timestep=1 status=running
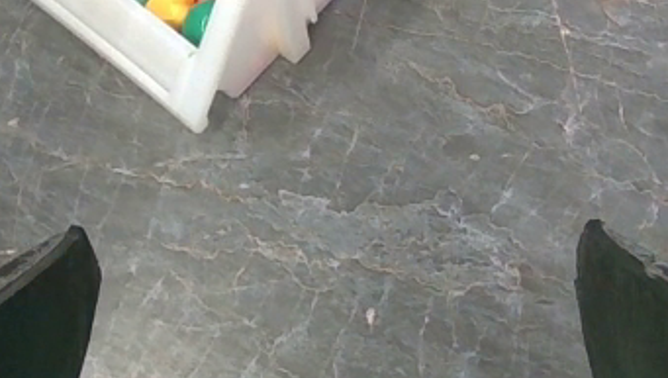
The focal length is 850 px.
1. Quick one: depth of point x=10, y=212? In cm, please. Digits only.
33.7
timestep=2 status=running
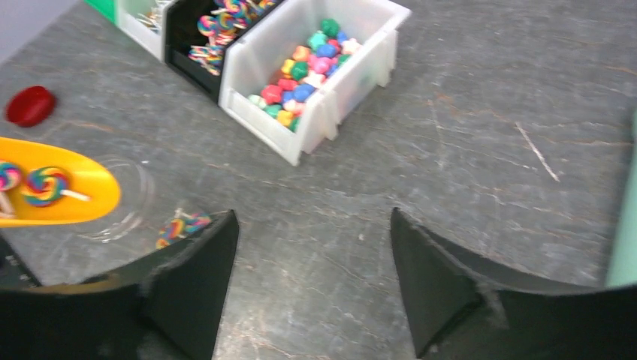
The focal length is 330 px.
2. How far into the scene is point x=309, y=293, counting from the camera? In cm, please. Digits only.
28.9
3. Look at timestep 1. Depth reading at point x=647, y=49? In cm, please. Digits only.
34.3
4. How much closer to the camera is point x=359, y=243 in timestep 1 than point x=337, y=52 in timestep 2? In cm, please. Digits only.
5.4
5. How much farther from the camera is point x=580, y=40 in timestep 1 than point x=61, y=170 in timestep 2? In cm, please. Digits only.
12.8
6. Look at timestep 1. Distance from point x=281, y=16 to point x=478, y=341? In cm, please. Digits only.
13.8
